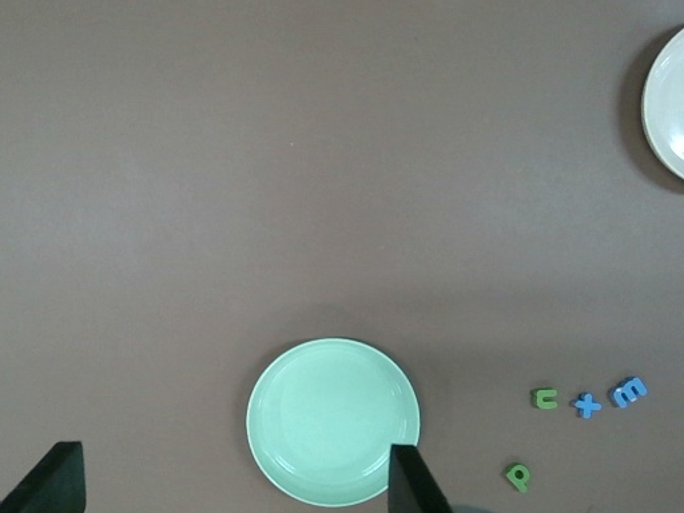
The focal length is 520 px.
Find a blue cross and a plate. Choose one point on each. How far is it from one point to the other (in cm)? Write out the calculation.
Blue cross: pixel (587, 405), depth: about 60.9 cm
Plate: pixel (334, 402), depth: about 61.5 cm
Gap across the image: about 29.9 cm
Depth gap = 61.5 - 60.9 = 0.6 cm
Distance = sqrt(gap across the image^2 + depth gap^2) = sqrt(29.9^2 + 0.6^2) = 29.9 cm
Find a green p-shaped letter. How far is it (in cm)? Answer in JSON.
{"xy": [519, 473], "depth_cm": 61.9}
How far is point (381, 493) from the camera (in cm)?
62.7
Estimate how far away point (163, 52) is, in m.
0.60
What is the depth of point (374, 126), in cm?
60.3
